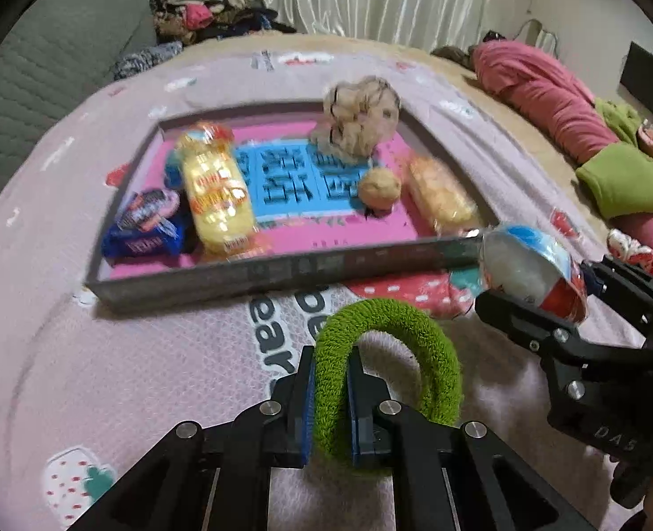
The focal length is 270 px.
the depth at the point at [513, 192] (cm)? 26.4 cm or so.
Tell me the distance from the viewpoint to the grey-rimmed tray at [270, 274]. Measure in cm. I'd say 15.9 cm.
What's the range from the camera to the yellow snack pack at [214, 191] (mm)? 165 mm.
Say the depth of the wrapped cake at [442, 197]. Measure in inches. Its depth is about 7.6 in.
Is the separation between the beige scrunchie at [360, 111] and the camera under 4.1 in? No.
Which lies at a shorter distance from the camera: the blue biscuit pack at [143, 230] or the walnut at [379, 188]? The nearer one is the blue biscuit pack.
